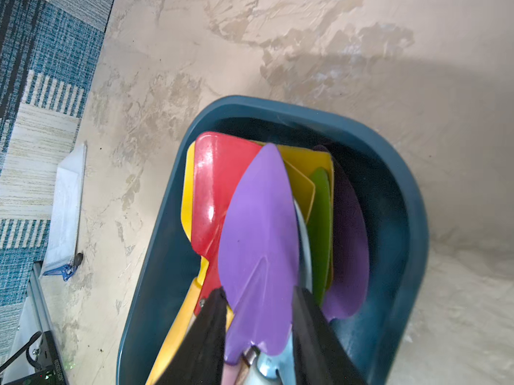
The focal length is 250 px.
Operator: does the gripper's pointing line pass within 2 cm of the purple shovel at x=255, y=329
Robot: No.
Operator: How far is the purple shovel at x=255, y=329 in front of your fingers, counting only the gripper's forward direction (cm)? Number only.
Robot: 1.5
